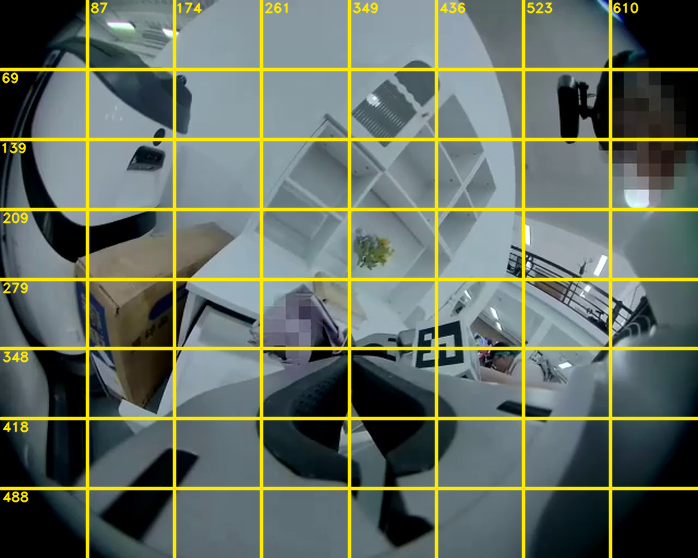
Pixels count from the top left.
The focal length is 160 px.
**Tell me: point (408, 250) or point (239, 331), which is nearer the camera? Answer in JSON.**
{"value": "point (239, 331)"}

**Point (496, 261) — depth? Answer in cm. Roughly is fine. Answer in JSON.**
{"value_cm": 175}

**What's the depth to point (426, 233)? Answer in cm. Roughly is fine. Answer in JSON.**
{"value_cm": 92}

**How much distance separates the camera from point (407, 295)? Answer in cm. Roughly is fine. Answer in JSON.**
{"value_cm": 114}

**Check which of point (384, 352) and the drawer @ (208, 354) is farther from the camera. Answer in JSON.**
{"value": "drawer @ (208, 354)"}

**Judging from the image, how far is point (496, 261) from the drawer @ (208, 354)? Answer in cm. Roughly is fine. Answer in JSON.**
{"value_cm": 274}

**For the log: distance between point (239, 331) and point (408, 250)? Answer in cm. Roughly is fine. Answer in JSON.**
{"value_cm": 111}

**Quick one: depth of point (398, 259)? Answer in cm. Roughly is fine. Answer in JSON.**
{"value_cm": 116}

